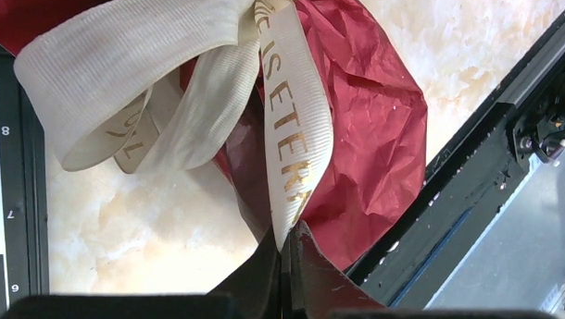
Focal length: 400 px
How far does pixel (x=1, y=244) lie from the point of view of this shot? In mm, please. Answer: 167 millimetres
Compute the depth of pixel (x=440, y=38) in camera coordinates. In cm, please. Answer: 32.6 centimetres
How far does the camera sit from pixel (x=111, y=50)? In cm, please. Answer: 10.2 centimetres
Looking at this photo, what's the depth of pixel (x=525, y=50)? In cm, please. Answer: 41.1 centimetres
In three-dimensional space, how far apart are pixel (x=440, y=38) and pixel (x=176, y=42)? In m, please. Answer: 0.277 metres
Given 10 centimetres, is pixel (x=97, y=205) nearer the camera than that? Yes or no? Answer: no
